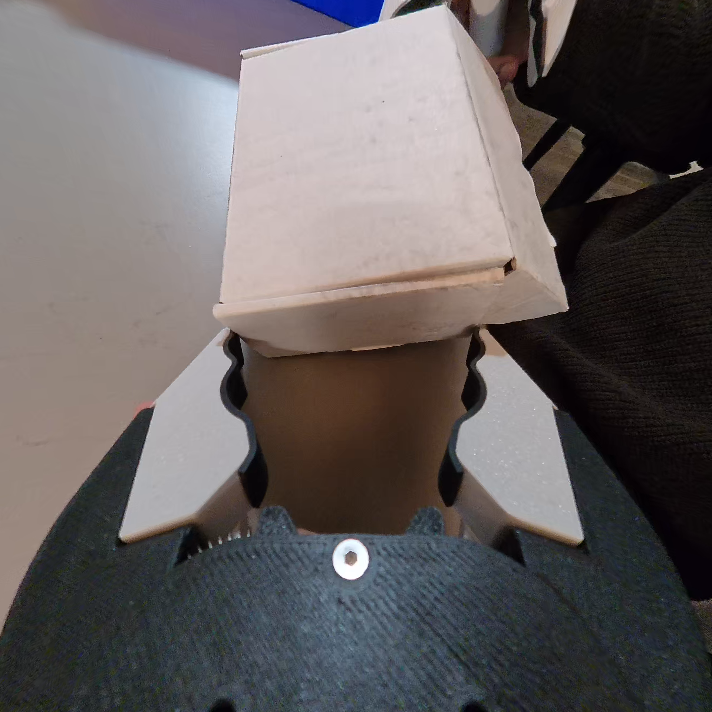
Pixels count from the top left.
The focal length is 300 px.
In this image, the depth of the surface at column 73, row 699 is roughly 0.038 m.
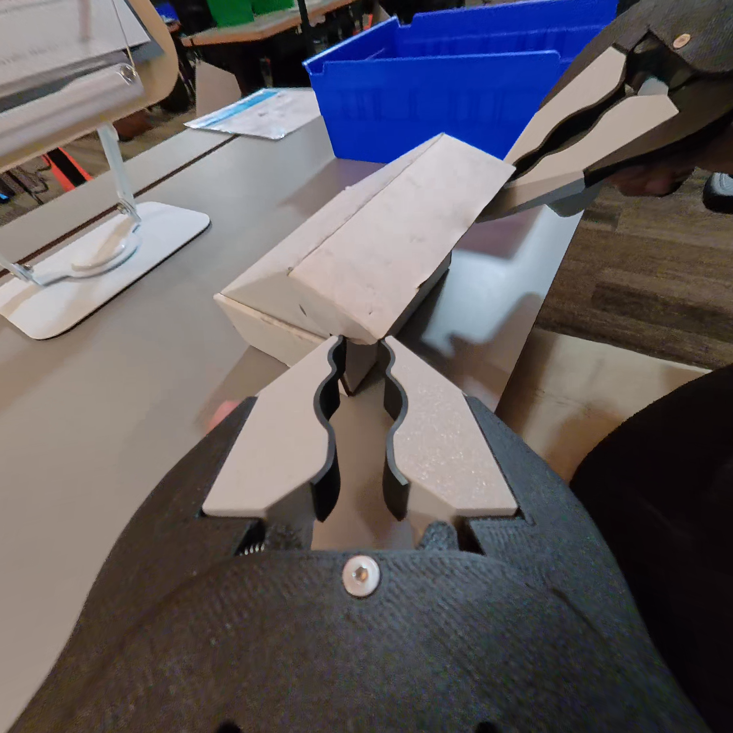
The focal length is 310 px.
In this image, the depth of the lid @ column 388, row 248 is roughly 0.145 m.
